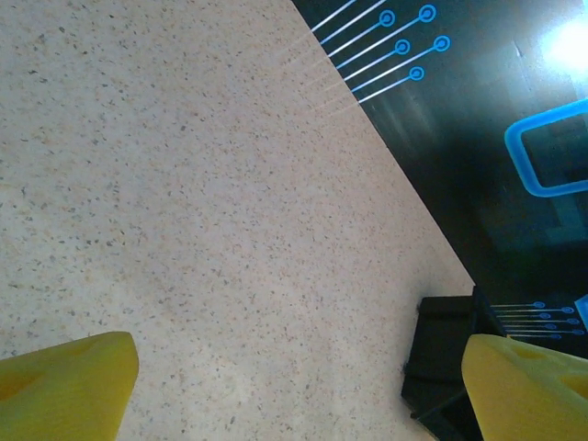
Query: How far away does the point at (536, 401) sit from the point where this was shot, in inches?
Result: about 2.6 in
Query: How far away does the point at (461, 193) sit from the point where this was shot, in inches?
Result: about 21.1 in
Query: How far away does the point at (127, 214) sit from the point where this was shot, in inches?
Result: about 9.7 in
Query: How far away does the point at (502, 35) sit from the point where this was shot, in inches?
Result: about 14.6 in
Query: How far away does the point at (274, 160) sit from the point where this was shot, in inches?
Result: about 14.0 in
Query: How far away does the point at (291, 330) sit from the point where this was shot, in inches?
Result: about 13.1 in
